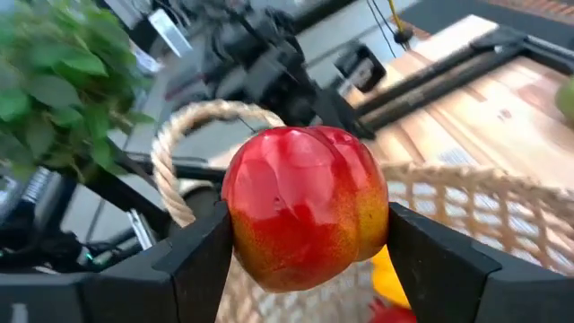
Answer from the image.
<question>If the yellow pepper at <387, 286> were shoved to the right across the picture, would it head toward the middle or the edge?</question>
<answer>The edge</answer>
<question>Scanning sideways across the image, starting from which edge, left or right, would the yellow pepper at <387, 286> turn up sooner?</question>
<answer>Right</answer>
